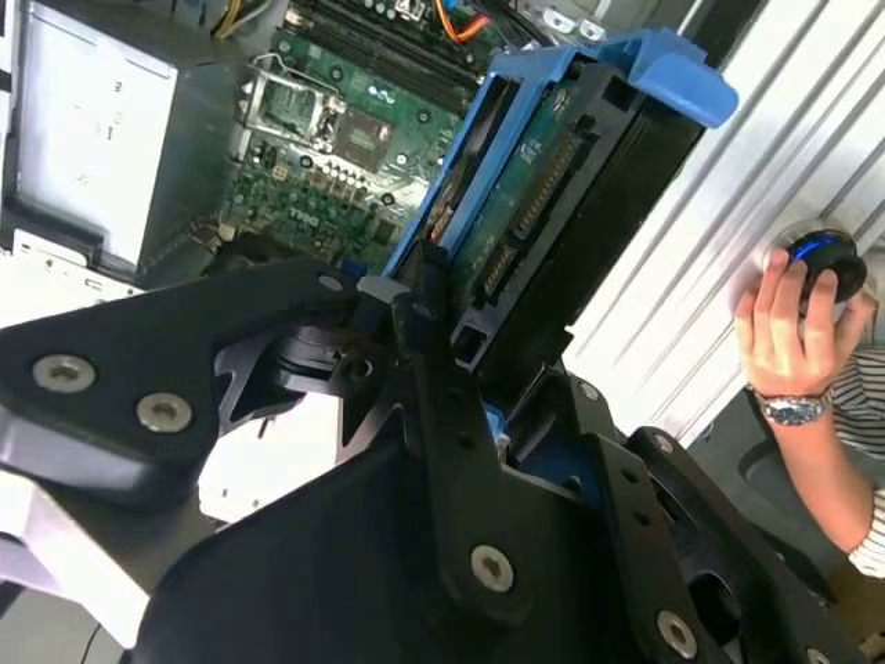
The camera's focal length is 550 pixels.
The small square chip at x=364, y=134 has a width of 4 centimeters.
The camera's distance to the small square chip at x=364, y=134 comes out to 45 centimeters.
